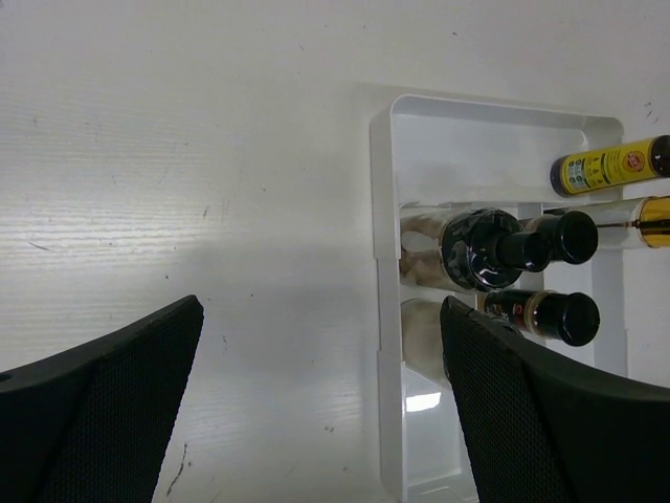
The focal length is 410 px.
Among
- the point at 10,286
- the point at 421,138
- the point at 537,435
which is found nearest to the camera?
the point at 537,435

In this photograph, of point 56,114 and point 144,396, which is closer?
point 144,396

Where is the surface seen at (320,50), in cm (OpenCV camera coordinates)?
(-1.2, -17.6, 35.3)

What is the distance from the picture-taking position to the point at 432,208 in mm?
385

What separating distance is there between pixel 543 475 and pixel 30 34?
14.94 inches

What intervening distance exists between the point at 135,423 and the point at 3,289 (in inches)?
9.96

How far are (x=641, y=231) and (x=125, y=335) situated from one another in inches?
14.43

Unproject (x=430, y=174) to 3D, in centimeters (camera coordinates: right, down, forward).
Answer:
(9.0, -7.6, 38.7)

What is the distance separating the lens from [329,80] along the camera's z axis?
356 mm

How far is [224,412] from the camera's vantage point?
327 millimetres

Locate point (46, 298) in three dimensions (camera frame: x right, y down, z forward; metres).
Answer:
(-0.203, 0.030, 0.287)

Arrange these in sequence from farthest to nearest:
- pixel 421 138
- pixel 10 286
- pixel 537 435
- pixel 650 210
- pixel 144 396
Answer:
pixel 421 138 → pixel 650 210 → pixel 10 286 → pixel 144 396 → pixel 537 435

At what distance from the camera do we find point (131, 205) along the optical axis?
1.000 ft

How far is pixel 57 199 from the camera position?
0.947 ft

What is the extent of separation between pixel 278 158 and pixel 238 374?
179 millimetres

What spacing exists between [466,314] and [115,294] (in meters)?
0.270

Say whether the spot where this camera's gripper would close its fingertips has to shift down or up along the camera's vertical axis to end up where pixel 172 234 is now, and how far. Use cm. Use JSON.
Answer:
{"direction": "up", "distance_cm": 3.3}

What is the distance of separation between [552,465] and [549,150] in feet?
1.440

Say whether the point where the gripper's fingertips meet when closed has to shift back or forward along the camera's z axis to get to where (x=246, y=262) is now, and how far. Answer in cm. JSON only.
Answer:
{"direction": "forward", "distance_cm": 18.3}

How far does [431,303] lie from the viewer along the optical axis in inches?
13.95

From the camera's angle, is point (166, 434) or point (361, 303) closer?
point (166, 434)

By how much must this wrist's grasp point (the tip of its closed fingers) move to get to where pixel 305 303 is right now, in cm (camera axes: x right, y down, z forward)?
(-1.9, 2.4, 20.0)

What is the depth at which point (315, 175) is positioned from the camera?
352 millimetres

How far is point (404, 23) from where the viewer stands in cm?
38.0

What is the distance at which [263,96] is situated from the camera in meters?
0.337

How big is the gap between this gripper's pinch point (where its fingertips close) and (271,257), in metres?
0.196

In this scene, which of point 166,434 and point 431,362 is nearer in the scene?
point 166,434
